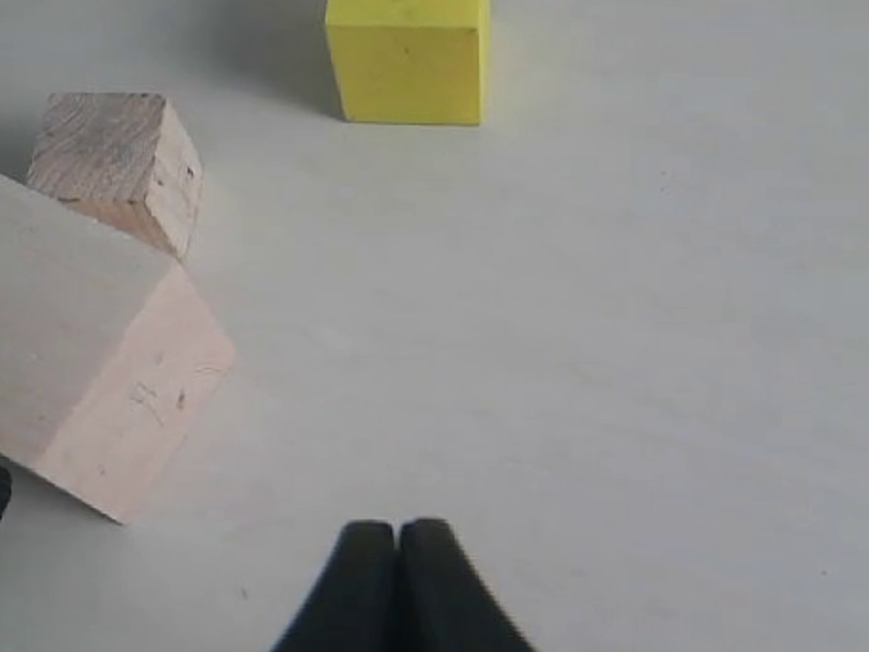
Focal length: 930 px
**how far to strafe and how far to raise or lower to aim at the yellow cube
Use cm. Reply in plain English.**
About 1.1 centimeters to the right and 6.1 centimeters up.

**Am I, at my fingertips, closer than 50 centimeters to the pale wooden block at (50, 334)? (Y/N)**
Y

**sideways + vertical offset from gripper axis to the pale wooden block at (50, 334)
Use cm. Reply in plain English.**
To center the pale wooden block at (50, 334) on the tool axis, the gripper moves 10.5 centimeters to the left and 3.1 centimeters down.

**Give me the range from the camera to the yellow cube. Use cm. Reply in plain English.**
Approximately 35.9 centimeters.

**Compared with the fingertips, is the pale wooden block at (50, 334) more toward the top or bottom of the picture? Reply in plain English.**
The pale wooden block at (50, 334) is nearer the top of the picture than the fingertips.

